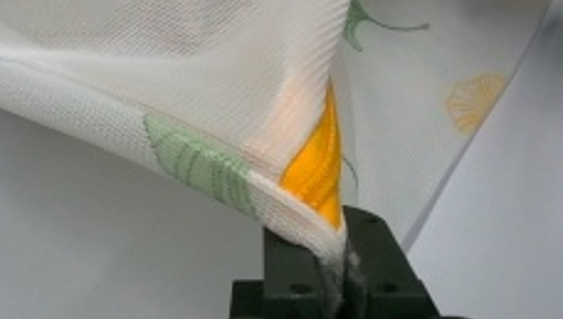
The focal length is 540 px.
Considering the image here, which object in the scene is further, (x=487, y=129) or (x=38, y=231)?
(x=487, y=129)

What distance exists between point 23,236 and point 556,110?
242 mm

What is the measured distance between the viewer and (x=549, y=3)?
1.061 ft

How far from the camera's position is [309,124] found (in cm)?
10.9

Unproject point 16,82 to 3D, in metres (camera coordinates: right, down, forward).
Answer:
(-0.063, -0.018, 0.129)

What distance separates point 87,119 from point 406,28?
8.12 inches

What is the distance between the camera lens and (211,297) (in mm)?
172

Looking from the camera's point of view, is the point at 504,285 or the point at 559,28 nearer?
the point at 504,285

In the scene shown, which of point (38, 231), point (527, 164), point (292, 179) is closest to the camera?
point (292, 179)

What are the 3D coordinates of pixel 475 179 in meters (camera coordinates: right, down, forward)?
(0.082, 0.009, 0.228)

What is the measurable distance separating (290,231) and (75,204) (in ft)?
0.38

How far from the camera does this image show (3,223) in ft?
0.57

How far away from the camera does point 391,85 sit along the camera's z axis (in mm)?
255

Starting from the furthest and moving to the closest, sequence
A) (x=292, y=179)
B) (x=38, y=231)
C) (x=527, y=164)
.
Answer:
(x=527, y=164), (x=38, y=231), (x=292, y=179)

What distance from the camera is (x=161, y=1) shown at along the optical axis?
6.65 inches

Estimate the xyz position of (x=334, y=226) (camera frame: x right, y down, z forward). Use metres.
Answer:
(0.010, 0.012, 0.097)

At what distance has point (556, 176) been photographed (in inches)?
9.32

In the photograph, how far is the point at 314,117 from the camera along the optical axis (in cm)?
11.2

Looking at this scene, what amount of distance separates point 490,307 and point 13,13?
0.634 ft

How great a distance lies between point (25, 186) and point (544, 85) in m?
0.24

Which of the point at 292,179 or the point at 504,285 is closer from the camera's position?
the point at 292,179

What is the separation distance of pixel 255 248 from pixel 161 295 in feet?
0.12

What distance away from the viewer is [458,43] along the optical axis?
283mm
